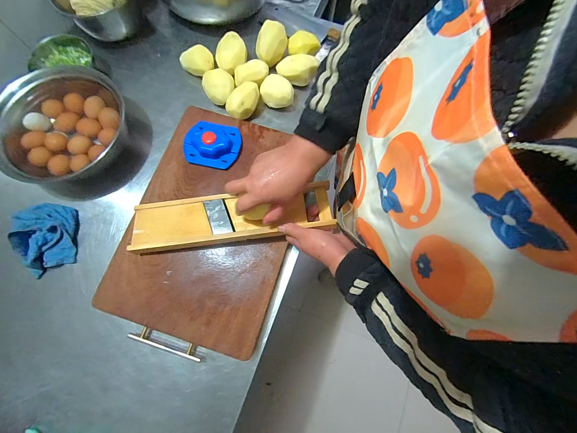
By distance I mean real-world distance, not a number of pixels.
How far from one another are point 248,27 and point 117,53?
35.6 centimetres

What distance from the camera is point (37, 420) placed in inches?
17.63

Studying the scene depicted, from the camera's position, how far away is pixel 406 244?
211 millimetres

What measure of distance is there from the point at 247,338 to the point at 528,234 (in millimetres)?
446

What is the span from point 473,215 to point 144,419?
24.47 inches

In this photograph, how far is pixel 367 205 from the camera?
258mm

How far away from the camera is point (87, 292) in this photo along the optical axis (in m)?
0.51

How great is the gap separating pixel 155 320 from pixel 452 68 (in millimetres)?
564

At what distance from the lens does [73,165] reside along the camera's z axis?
0.53 metres

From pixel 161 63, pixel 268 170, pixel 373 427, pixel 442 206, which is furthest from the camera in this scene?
pixel 373 427

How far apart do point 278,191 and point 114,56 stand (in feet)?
2.13

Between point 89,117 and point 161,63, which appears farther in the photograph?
point 161,63

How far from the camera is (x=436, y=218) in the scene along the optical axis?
179mm

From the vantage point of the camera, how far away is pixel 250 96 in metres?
0.57

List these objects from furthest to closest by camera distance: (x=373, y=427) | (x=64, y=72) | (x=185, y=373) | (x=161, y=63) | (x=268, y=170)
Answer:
(x=373, y=427)
(x=161, y=63)
(x=64, y=72)
(x=185, y=373)
(x=268, y=170)

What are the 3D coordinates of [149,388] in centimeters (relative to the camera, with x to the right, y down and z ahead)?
(-26.6, 33.0, 47.0)

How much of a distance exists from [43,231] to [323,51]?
2.582 ft

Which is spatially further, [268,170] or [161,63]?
[161,63]

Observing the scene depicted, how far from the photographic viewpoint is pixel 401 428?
1.38 metres

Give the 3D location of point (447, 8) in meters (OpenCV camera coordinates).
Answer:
(0.109, -0.142, 0.168)

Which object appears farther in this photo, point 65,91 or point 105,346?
point 65,91

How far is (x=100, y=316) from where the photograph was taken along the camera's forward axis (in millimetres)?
503

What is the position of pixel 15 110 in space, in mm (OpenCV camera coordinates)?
(-575, -223, 516)
